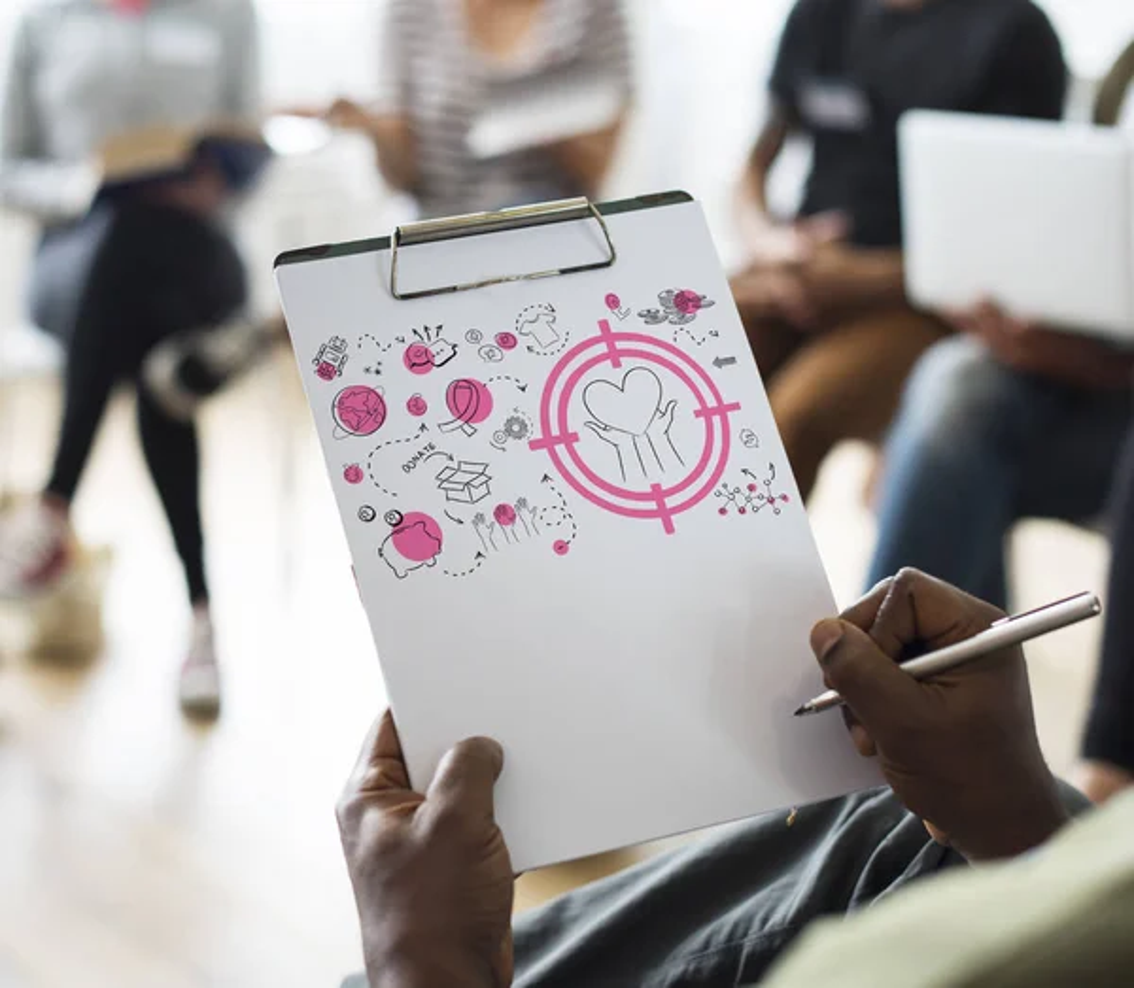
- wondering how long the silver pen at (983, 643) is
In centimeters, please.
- Roughly 14.7 cm.
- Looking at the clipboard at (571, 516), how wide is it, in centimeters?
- Roughly 22.8 cm.
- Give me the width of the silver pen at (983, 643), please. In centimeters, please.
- Roughly 1.1 cm.
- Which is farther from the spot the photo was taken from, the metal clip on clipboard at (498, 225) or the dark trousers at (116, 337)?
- The dark trousers.
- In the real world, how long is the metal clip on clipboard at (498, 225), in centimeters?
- Roughly 11.1 cm.
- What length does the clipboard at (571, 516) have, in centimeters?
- Roughly 32.3 cm.
